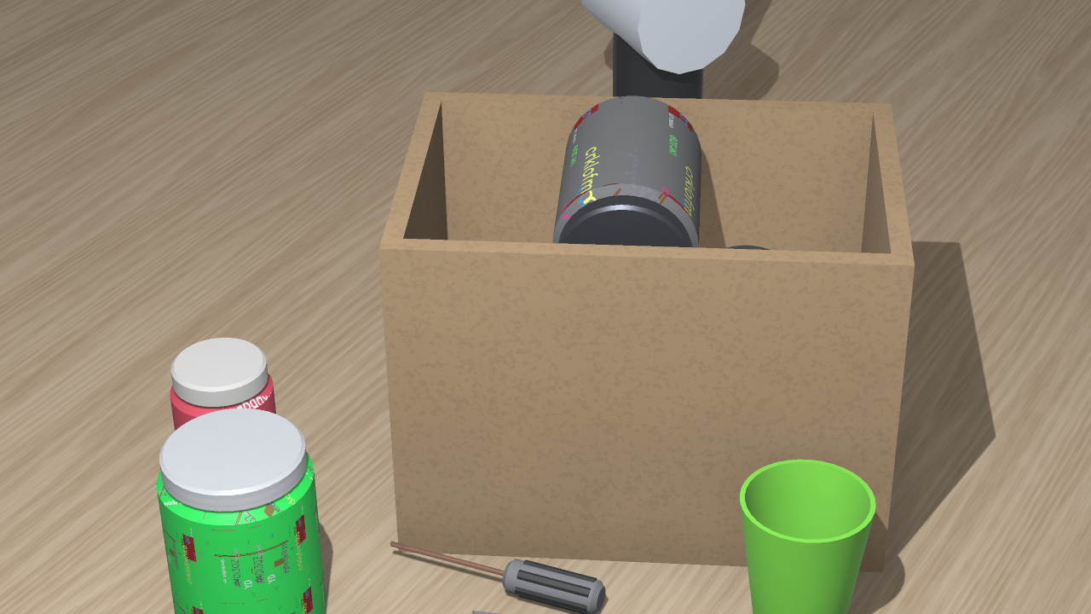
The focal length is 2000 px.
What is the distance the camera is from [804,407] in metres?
1.164

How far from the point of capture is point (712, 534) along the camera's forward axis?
122.0 centimetres

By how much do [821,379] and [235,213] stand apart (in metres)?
0.625

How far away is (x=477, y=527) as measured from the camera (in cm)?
123.2

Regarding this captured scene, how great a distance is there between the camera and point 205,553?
3.670 ft

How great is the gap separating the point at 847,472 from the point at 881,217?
0.501 feet

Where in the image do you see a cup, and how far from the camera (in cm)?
[805, 514], 118.9 cm

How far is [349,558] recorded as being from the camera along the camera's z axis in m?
1.243

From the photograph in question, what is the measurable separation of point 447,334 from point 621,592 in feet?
0.642

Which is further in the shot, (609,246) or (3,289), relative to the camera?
(3,289)

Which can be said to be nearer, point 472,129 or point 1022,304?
point 472,129

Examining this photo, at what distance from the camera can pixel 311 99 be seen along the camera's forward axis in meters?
1.784

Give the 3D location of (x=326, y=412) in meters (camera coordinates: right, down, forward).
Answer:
(-0.151, 0.073, 1.375)

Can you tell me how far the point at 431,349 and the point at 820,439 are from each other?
23.5 cm

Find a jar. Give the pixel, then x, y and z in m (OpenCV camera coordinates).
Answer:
[631, 177], at (0.050, -0.075, 1.160)

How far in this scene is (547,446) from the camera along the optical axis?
3.918ft

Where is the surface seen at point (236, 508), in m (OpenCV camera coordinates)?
(-0.171, 0.112, 1.104)

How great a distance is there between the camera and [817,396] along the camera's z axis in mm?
1159

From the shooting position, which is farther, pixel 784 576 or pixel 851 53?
pixel 851 53
